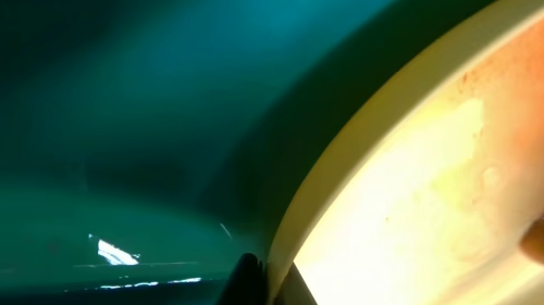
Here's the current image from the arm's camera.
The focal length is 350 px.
How far is the plate seen at column 437, row 200 from where the picture was taken?
Maybe 4.3 inches.

Determine whether the surface at column 19, row 286 is positioned at a distance of less than 2 inches from the camera.
No

Judging by depth only, is the surface at column 417, row 43 nearer to the viewer than the surface at column 320, row 231?
Yes

Between the surface at column 68, row 101 and the surface at column 482, row 123, which is at greater depth?
The surface at column 482, row 123 is farther.

